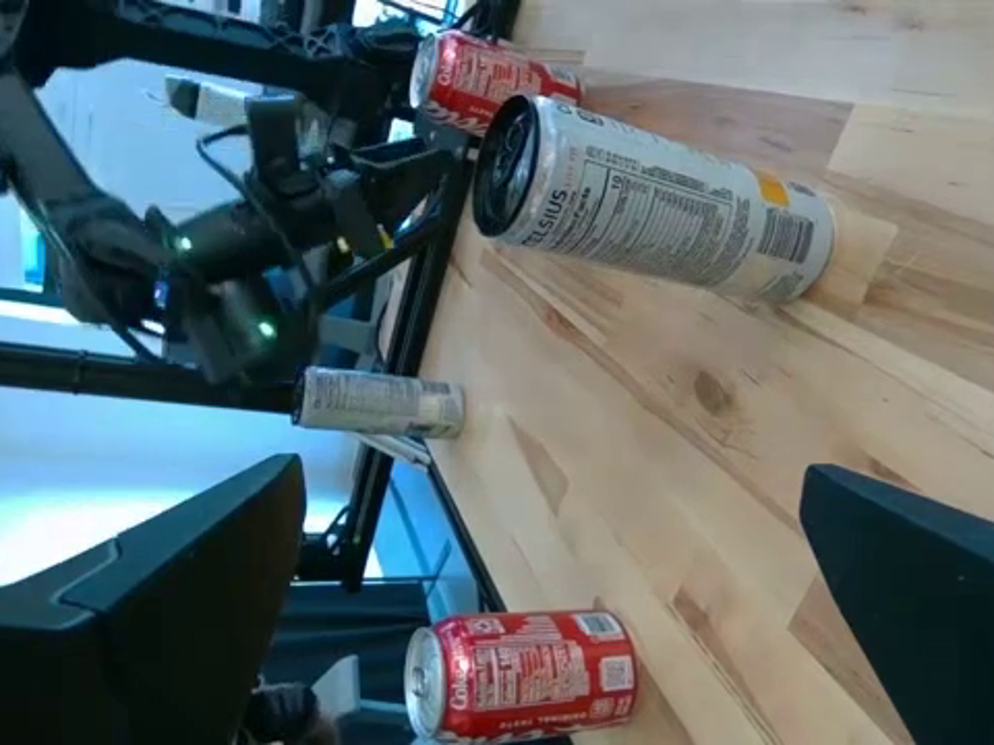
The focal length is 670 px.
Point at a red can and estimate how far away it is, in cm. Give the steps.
Pixel: (518, 675)
Edge pixels: (406, 680), (636, 674)
Size in pixels = √((636 − 406)² + (680 − 674)²) = 230 px
Actual size ≈ 13.0 cm
Distance = focal length × actual size / size in pixels = 670 × 13.0 / 230 = 37.9 cm
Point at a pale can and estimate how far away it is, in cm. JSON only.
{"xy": [597, 193], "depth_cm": 24.9}
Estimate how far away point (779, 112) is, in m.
0.341
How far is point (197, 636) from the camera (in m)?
0.074
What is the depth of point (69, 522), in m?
2.955
